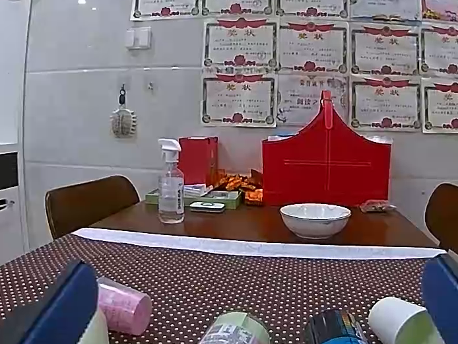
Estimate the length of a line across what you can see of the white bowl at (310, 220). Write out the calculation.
Physical size ≈ 14.6 cm
Opposite edges: (284, 221), (347, 221)
Size in pixels = 347 - 284 = 63 px
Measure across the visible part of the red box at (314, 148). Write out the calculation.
Physical size ≈ 41.1 cm
Opposite edges: (262, 148), (391, 148)
Size in pixels = 391 - 262 = 129 px
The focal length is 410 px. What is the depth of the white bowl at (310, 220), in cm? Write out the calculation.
Depth = focal length × physical size / size in pixels = 410 × 14.6 / 63 = 95.0 cm
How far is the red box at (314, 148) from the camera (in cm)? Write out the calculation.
Depth = focal length × physical size / size in pixels = 410 × 41.1 / 129 = 130.6 cm
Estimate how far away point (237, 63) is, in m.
1.488
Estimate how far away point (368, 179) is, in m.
1.264
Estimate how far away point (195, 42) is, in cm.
149.8
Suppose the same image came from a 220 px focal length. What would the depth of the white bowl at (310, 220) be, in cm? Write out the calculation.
Depth = focal length × physical size / size in pixels = 220 × 14.6 / 63 = 51.0 cm
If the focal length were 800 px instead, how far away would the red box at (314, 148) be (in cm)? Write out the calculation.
Depth = focal length × physical size / size in pixels = 800 × 41.1 / 129 = 254.9 cm
